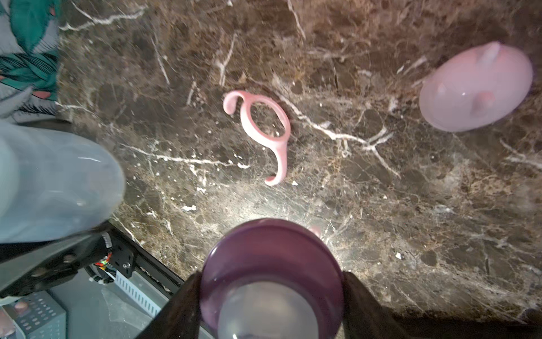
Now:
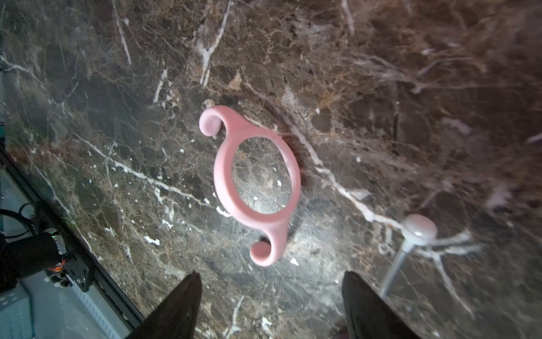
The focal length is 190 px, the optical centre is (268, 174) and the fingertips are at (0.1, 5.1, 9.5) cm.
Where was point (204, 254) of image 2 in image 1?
[232, 202]
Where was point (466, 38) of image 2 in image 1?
[358, 31]
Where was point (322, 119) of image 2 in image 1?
[297, 87]
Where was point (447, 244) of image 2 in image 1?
[377, 138]
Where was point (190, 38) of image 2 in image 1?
[210, 59]
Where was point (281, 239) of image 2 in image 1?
[284, 158]
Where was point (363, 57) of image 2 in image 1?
[312, 49]
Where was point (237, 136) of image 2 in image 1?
[251, 99]
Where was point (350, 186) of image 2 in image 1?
[319, 121]
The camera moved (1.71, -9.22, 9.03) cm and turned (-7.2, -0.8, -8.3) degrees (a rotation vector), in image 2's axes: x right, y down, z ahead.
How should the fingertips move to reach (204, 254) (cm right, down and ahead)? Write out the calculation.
Match in image 1: (232, 202)
Lens distortion: small
Corrected for the turn = (232, 202) rotated by (7.2, 0.8, 8.3) degrees = (233, 173)
Disparity in y = 173 - 254 = -81 px
Pixels from centre = 173 - 174 = -1 px
Depth = (focal length * move down - pixels from centre * move ahead) / disparity = (190 * (-9.22) - (-1) * 9.03) / (-81) = (-1751.8 - (-9.03)) / (-81) = -1742.77 / (-81) = 21.5 cm
Right of the camera: about -7.2 cm
Down from the camera: about 8.4 cm
From the fingertips = (right, down, depth) - fingertips = (-7.2, 8.4, 21.5) - (0.1, 5.1, 9.5) = (-7.3, 3.3, 12.0) cm
Between the fingers? no
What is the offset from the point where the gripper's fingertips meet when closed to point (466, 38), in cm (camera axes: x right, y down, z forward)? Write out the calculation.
Match in image 1: (358, 31)
Lens distortion: small
Corrected for the turn = (358, 31) rotated by (7.2, 0.8, 8.3) degrees = (395, 5)
Disparity in x = 395 - 466 = -71 px
Pixels from centre = 395 - 268 = 127 px
Depth = (focal length * move right - pixels from centre * move ahead) / disparity = (190 * 1.71 - 127 * 9.03) / (-71) = (324.9 - 1146.81) / (-71) = -821.91 / (-71) = 11.6 cm
Right of the camera: about 12.1 cm
Down from the camera: about -7.7 cm
From the fingertips = (right, down, depth) - fingertips = (12.1, -7.7, 11.6) - (0.1, 5.1, 9.5) = (12.0, -12.8, 2.1) cm
Between the fingers? no
